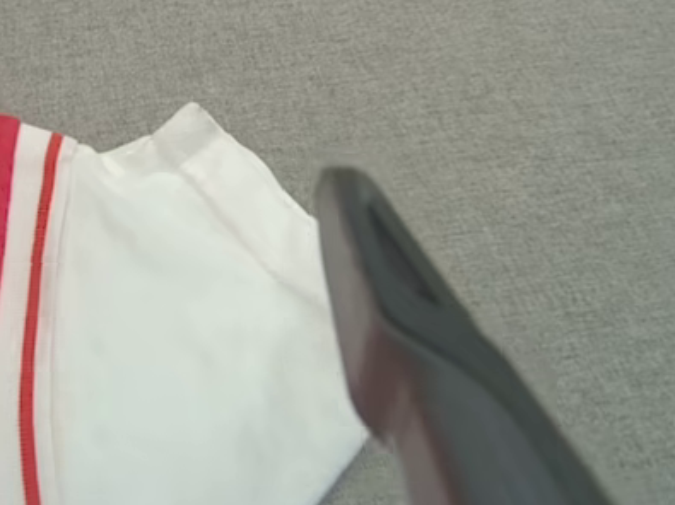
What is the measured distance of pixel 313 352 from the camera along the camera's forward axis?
0.229 metres

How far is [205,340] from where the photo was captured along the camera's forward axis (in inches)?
8.77

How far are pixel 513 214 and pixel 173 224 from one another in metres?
0.100

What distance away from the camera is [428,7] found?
31.1 cm

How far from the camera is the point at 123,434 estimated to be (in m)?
0.206

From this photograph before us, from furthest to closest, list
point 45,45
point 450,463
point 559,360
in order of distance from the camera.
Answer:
1. point 45,45
2. point 559,360
3. point 450,463

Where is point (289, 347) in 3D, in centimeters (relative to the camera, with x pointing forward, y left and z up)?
(22.8, 1.3, -2.4)

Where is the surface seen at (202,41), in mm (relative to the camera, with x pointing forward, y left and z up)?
(283, 45, 72)

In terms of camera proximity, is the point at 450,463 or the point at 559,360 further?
the point at 559,360

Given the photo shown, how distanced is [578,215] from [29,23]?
188mm

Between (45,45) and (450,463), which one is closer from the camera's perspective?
(450,463)

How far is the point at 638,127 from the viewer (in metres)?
0.294

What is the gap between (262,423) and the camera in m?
0.217

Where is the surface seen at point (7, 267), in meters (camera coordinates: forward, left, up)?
(0.217, 0.087, -0.006)

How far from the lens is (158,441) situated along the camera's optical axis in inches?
8.17

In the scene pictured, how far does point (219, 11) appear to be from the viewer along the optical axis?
293 millimetres

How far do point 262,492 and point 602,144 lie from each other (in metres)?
0.156

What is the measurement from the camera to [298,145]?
0.869 feet

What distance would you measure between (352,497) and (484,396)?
0.142m

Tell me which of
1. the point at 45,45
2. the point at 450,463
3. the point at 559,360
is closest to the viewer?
the point at 450,463

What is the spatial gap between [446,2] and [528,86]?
45 mm

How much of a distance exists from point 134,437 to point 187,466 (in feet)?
0.046
